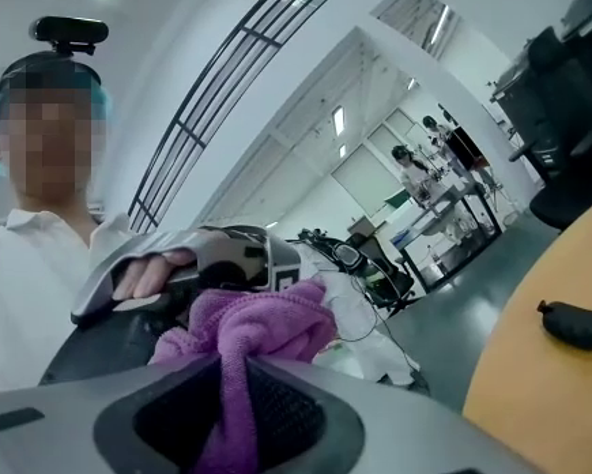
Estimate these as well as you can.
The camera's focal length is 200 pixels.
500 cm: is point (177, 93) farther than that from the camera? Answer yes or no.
No.
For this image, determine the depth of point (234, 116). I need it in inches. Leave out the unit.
82.6
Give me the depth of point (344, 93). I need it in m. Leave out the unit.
3.163
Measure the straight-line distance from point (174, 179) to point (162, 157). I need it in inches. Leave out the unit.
14.8
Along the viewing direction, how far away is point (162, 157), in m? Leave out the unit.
2.432
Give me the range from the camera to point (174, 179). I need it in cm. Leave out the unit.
255.1
